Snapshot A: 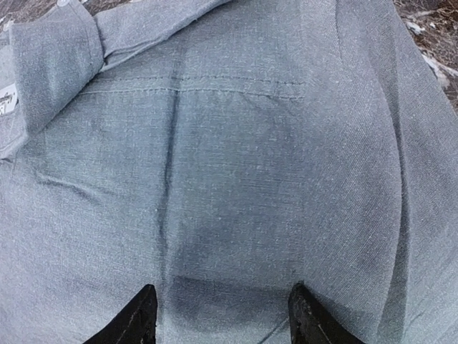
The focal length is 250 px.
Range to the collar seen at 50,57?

Roughly 9.0 cm from the viewpoint.

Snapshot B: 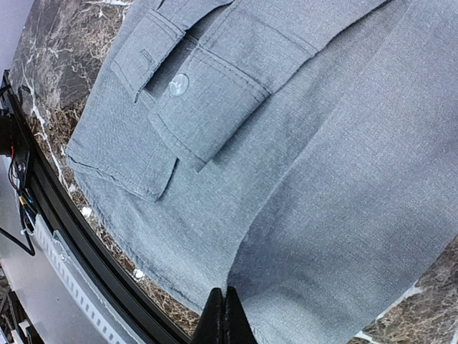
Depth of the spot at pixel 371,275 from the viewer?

9.2 cm from the camera.

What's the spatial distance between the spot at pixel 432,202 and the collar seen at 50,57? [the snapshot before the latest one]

About 19.7 cm.

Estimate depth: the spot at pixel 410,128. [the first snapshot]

Its depth is about 9.1 cm.

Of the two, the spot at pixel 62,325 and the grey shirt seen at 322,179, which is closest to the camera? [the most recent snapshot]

The grey shirt seen at 322,179, by the look of it.

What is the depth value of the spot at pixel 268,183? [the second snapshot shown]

Around 11.8 cm.

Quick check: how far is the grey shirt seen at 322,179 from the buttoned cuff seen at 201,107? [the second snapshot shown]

My estimate is 6.8 cm.

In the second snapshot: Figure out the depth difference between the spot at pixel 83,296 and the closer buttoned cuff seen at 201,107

That's about 10.2 cm.

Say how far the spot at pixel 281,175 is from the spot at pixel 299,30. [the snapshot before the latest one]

Around 7.0 cm.

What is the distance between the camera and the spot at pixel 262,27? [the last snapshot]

Approximately 11.0 cm.

